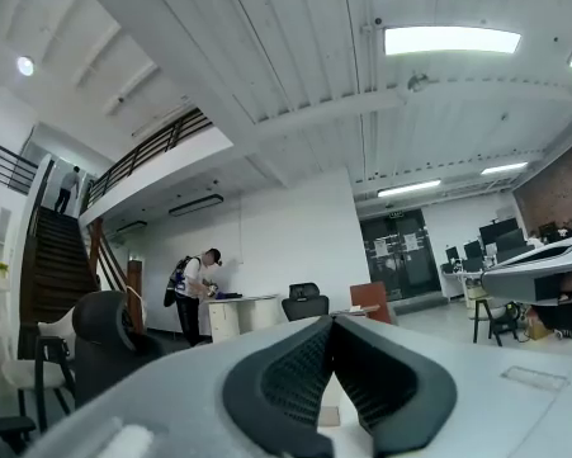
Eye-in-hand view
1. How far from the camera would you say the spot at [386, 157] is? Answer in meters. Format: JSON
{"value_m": 2.70}
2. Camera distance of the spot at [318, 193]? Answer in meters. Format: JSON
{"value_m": 3.01}
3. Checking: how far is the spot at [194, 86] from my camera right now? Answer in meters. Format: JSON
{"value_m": 1.33}
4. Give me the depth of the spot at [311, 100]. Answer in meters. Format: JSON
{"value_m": 1.79}
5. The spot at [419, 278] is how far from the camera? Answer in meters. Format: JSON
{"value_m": 3.84}
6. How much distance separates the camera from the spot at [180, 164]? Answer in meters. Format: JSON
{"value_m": 2.41}
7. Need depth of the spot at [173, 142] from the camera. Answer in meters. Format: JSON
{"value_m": 2.92}
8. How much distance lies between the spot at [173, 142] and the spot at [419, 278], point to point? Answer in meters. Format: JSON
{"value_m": 5.83}
